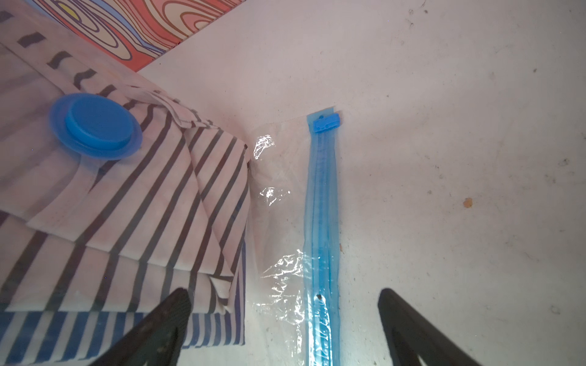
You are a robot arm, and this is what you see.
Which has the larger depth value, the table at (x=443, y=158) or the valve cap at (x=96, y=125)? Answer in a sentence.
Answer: Of the table at (x=443, y=158) and the valve cap at (x=96, y=125), the camera is farther from the table.
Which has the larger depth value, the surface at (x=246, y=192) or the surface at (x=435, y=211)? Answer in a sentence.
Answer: Of the surface at (x=246, y=192) and the surface at (x=435, y=211), the camera is farther from the surface at (x=246, y=192).
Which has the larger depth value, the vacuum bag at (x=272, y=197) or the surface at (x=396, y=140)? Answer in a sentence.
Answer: Of the vacuum bag at (x=272, y=197) and the surface at (x=396, y=140), the camera is farther from the vacuum bag at (x=272, y=197).
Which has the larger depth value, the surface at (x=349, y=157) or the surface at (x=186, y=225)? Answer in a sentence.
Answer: Of the surface at (x=349, y=157) and the surface at (x=186, y=225), the camera is farther from the surface at (x=349, y=157).
